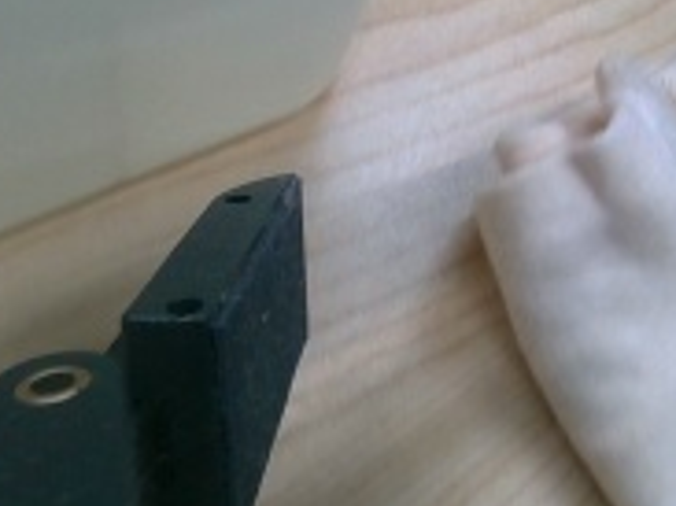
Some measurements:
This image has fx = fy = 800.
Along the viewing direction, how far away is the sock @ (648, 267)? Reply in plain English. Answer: The sock @ (648, 267) lies at roughly 112 mm from the camera.
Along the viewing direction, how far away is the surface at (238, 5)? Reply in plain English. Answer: The surface at (238, 5) lies at roughly 110 mm from the camera.
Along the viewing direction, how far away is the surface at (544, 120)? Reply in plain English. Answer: The surface at (544, 120) lies at roughly 166 mm from the camera.
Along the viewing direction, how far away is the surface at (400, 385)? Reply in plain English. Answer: The surface at (400, 385) lies at roughly 136 mm from the camera.
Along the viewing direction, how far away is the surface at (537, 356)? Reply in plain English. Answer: The surface at (537, 356) lies at roughly 132 mm from the camera.
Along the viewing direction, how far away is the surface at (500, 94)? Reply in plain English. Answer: The surface at (500, 94) lies at roughly 167 mm from the camera.
